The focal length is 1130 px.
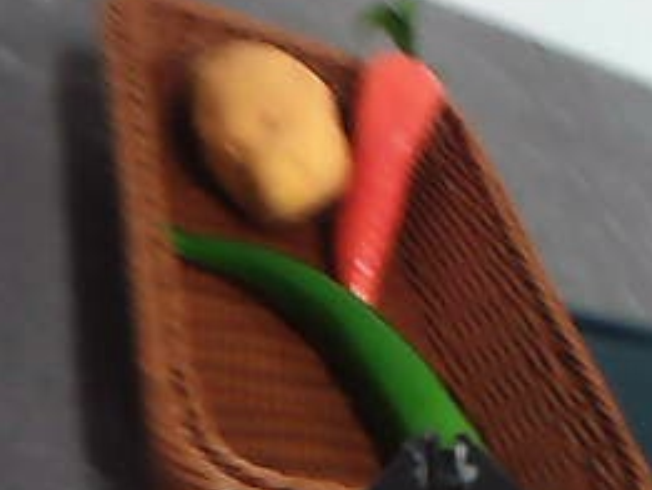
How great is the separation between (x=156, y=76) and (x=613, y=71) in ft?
1.788

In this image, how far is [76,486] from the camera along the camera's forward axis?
1.227 ft

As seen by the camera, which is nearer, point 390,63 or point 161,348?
point 161,348

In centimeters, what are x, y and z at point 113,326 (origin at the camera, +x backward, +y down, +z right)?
(-43.7, 3.1, -7.9)

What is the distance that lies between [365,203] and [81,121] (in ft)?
0.446

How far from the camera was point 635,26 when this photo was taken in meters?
0.952

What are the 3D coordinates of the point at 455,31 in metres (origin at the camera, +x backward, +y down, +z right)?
(-0.845, -0.161, 0.097)

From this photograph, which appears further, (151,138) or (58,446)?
(151,138)

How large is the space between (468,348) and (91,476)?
0.562 feet

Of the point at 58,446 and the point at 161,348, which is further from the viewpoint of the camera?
the point at 58,446

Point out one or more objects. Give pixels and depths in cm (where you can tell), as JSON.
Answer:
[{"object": "brown wicker basket", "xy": [226, 448]}, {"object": "long dark green pepper", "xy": [330, 328], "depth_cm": 44.7}, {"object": "red-orange carrot", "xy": [385, 161], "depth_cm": 51.7}, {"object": "yellow-brown potato", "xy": [268, 131], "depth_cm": 47.8}]

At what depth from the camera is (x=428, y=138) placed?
0.561m

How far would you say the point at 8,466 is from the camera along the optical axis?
0.369 m

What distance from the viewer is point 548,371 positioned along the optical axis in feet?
1.483

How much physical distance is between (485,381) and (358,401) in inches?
2.25

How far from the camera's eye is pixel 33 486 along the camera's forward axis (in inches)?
14.44

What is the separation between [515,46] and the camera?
0.882 meters

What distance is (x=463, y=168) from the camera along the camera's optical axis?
54.3 cm
